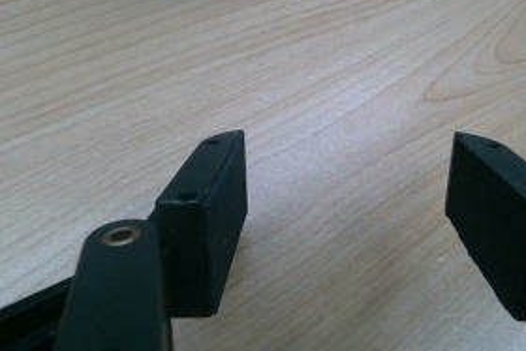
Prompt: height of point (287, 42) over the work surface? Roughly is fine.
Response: 0 cm

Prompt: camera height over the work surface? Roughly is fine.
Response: 11 cm

